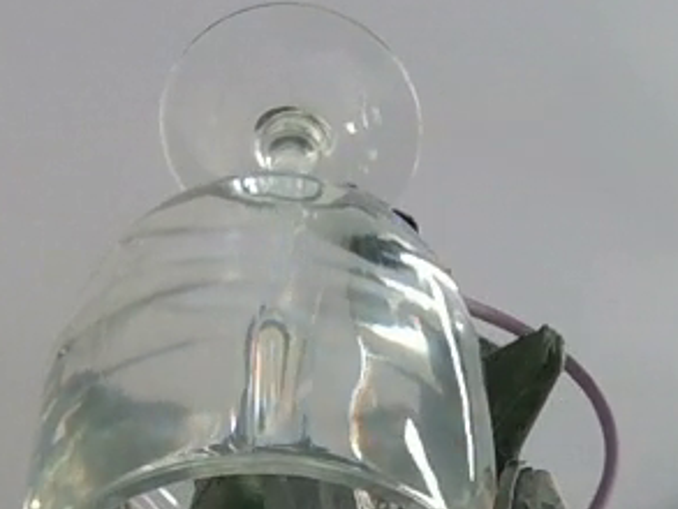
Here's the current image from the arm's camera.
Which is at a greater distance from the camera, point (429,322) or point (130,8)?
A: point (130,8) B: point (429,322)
A
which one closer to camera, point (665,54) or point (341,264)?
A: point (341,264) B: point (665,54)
A
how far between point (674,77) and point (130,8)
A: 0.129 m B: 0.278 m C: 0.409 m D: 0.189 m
C
